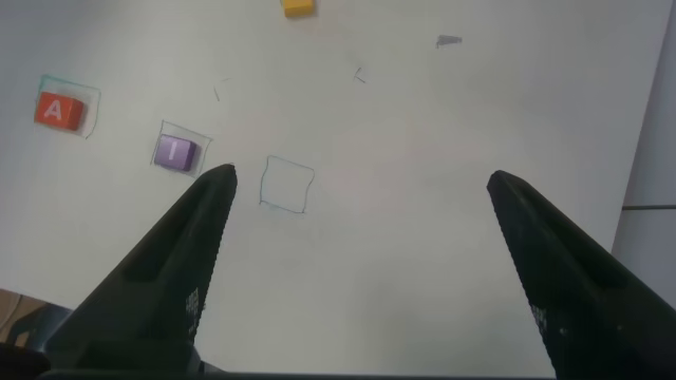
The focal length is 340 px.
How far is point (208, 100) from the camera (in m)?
0.345
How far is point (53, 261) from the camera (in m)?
0.327
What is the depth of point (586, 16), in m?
0.382
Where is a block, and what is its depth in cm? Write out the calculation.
Location: (59, 109)
Edge pixels: (55, 127), (63, 95)
Size in pixels = √((63 - 55)² + (127 - 95)²) = 33 px
Actual size ≈ 3.1 cm
Distance from the camera = focal length × actual size / size in pixels = 340 × 3.1 / 33 = 31.9 cm
